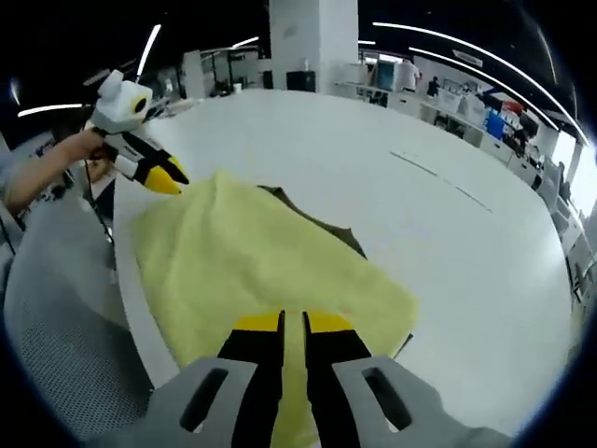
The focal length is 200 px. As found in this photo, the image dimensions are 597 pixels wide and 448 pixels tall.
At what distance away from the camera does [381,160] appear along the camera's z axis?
1.247ft

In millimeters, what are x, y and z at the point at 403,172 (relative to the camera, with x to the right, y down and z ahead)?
(220, -107, 349)

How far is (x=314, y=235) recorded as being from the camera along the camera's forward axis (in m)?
0.232

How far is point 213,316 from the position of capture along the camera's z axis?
15.9cm

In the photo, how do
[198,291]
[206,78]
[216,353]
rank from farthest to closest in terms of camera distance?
[206,78] > [198,291] > [216,353]

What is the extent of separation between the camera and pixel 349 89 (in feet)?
8.369

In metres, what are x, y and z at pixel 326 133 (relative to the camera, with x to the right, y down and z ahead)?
(0.086, -0.250, 0.493)

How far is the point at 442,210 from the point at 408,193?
7.0 centimetres

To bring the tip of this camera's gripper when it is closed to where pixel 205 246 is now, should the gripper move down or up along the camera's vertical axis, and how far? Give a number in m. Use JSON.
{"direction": "up", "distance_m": 0.029}

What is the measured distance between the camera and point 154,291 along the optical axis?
0.176 m

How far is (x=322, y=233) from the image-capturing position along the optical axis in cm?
23.1

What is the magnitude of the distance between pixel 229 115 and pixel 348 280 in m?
0.797

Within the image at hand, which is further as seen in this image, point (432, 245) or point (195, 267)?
point (432, 245)

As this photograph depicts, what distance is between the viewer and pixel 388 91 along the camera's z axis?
1.671m

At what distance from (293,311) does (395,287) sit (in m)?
0.104

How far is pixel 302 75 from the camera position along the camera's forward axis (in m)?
2.066

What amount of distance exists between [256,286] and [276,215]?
104mm

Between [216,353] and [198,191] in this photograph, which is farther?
[198,191]

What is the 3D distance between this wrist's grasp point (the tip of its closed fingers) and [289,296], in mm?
54

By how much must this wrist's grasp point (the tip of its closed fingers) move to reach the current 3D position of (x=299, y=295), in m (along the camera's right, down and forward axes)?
(-0.007, 0.011, 0.051)

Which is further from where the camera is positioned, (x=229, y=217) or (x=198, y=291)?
(x=229, y=217)

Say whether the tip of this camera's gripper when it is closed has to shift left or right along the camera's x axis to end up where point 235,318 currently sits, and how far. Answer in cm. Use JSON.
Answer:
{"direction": "left", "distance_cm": 6.6}

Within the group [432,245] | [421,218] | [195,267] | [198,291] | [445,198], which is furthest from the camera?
[445,198]

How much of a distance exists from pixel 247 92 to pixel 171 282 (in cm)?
153.5

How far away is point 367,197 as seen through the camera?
0.289 metres

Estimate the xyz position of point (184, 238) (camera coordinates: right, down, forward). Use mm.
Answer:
(-142, 17, 226)
